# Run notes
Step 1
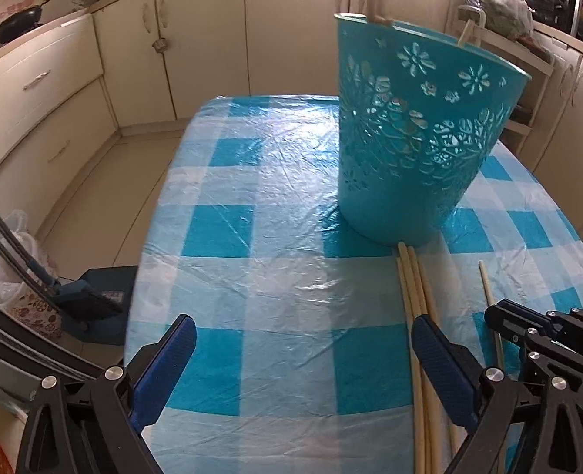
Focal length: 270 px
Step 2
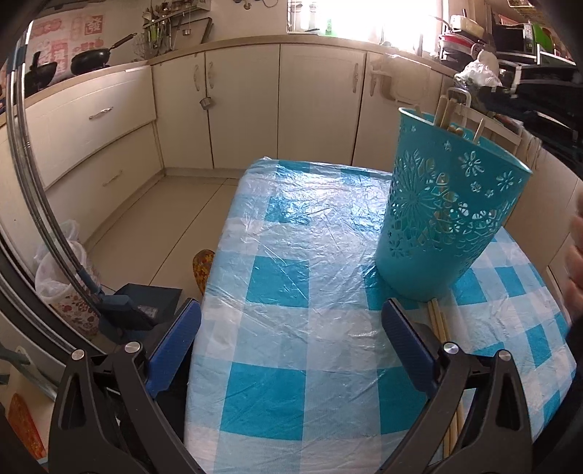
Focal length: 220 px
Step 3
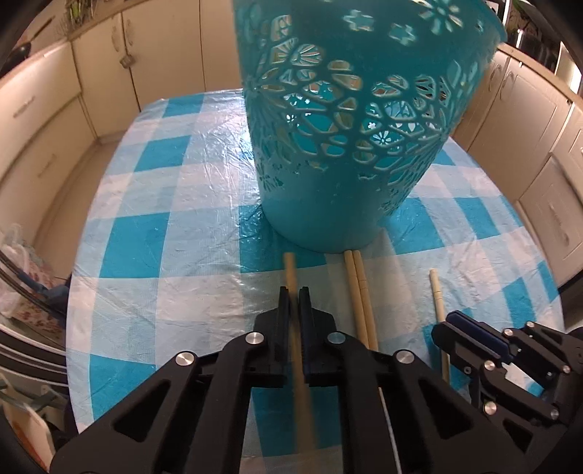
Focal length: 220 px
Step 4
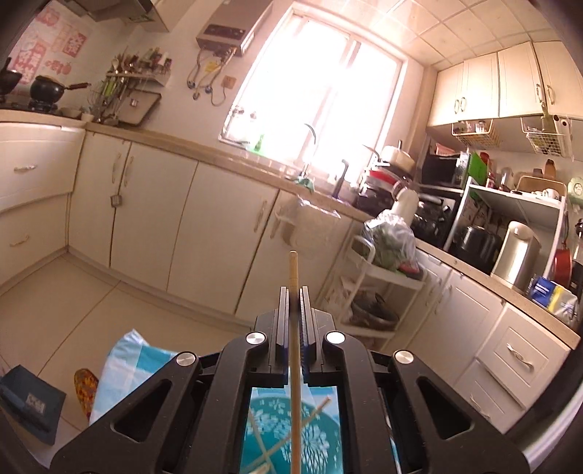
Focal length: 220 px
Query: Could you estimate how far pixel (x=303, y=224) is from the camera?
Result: 33 inches
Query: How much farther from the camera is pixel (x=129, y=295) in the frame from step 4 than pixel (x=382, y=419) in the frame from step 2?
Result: 32 inches
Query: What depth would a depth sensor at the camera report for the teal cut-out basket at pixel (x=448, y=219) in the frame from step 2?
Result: 5 inches
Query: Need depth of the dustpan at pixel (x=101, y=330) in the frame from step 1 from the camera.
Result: 19 inches
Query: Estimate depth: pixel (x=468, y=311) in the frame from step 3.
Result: 5 inches
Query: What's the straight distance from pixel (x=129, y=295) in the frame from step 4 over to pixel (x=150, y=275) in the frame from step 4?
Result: 7 inches
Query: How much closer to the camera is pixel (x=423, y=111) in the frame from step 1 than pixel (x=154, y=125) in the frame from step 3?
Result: 4 inches
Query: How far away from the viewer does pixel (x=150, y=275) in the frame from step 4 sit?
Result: 38 inches
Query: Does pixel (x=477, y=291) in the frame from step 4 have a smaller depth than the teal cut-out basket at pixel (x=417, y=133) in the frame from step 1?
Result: no
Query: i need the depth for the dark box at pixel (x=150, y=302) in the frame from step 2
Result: 24 inches
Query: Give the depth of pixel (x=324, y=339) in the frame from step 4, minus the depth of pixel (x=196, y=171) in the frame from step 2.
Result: -45 inches
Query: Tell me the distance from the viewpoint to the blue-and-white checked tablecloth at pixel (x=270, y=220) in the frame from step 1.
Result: 9 inches
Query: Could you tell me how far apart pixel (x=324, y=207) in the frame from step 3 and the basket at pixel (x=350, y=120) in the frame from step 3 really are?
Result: 2 inches
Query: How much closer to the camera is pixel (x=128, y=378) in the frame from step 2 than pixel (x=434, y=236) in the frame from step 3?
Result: 5 inches
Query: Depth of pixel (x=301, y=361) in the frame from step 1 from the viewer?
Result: 6 inches
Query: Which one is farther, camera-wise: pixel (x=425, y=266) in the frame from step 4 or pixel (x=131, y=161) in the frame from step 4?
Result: pixel (x=425, y=266) in the frame from step 4
